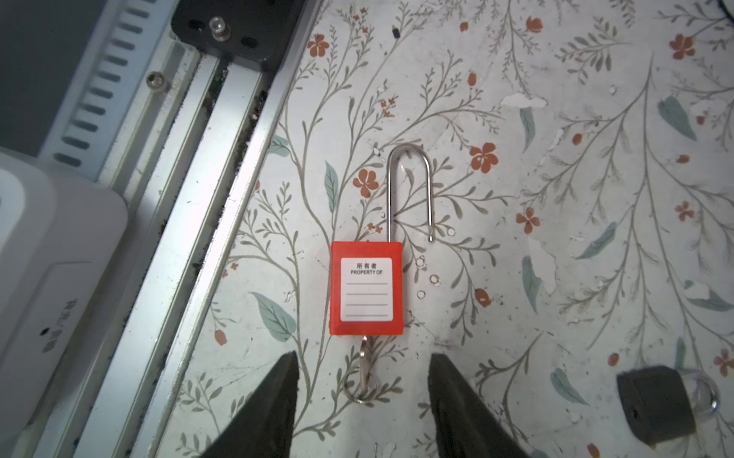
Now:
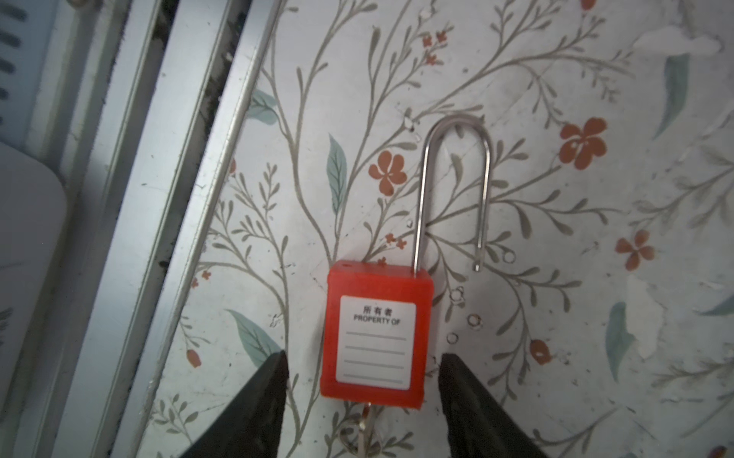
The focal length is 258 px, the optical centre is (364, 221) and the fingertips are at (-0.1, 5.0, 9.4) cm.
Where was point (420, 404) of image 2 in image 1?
[402, 335]
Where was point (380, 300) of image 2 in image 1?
[367, 258]
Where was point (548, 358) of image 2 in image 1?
[489, 301]
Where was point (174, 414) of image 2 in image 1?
[200, 392]
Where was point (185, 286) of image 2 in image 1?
[217, 276]
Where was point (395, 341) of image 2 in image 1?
[380, 286]
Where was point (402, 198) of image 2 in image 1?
[376, 198]
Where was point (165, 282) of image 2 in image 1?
[200, 276]
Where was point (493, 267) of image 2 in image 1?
[442, 240]
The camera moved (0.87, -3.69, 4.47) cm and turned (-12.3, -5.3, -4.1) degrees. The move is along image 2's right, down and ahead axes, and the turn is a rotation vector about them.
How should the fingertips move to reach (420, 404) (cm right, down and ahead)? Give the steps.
In image 1: (402, 335)
Lens distortion: small
Corrected for the turn = (402, 335) rotated by (12.3, 5.3, 4.1) degrees = (417, 278)
Disparity in y = 278 − 404 = -126 px
Pixels from centre = 278 − 221 = 57 px
Depth = (focal length × move down − pixels from centre × move ahead) / disparity = (258 × (-3.69) − 57 × 4.47) / (-126) = (-952.02 − 254.79) / (-126) = -1206.81 / (-126) = 9.6 cm
Right of the camera ≈ 2.1 cm
Down from the camera ≈ 6.4 cm
From the fingertips = (right, down, depth) − fingertips = (2.1, 6.4, 9.6) − (-0.1, 5.0, 9.4) = (2.2, 1.4, 0.2) cm
Would the fingertips close on that exact spot? maybe
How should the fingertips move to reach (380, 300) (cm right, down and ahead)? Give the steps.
In image 1: (367, 258)
Lens distortion: small
Corrected for the turn = (367, 258) rotated by (12.3, 5.3, 4.1) degrees = (390, 203)
Disparity in y = 203 − 300 = -97 px
Pixels from centre = 203 − 221 = -18 px
Depth = (focal length × move down − pixels from centre × move ahead) / disparity = (258 × (-3.69) − (-18) × 4.47) / (-97) = (-952.02 − (-80.46)) / (-97) = -871.56 / (-97) = 9.0 cm
Right of the camera ≈ 0.6 cm
Down from the camera ≈ 2.6 cm
From the fingertips = (right, down, depth) − fingertips = (0.6, 2.6, 9.0) − (-0.1, 5.0, 9.4) = (0.7, -2.4, -0.4) cm
Would the fingertips close on that exact spot? no
